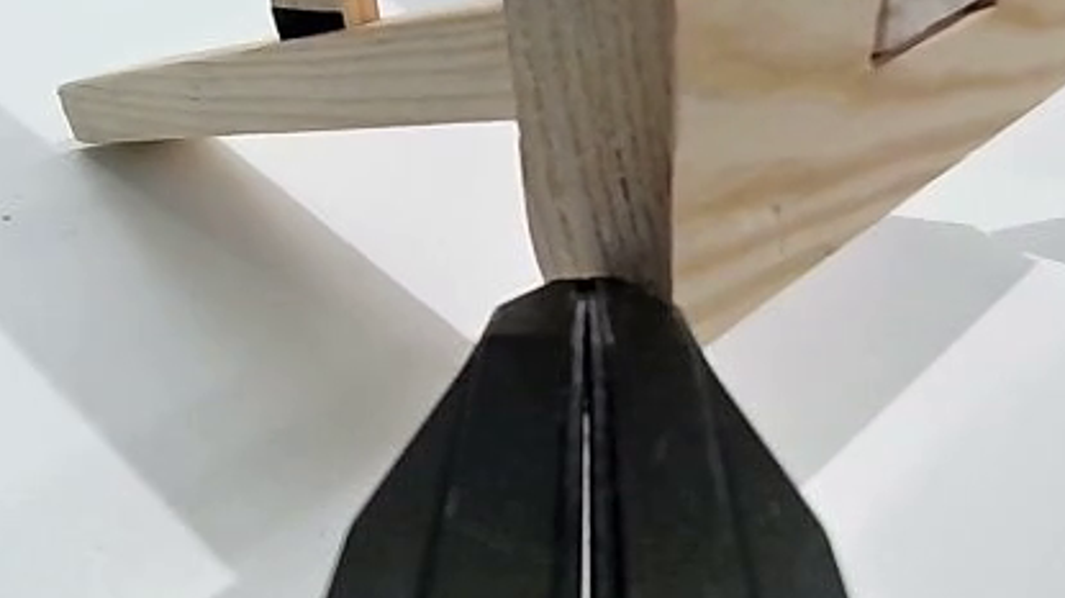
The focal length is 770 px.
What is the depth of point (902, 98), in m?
0.11
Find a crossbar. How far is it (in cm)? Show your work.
Pixel: (288, 75)
Edge pixels: (279, 41), (294, 132)
Size in pixels = sqrt((294 - 279)^2 + (132 - 41)^2) = 92 px
True size: about 2.0 cm
Depth = focal length * true size / size in pixels = 770 * 2.0 / 92 = 16.7 cm
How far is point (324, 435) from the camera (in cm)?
17.5
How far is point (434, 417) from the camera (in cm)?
7.0
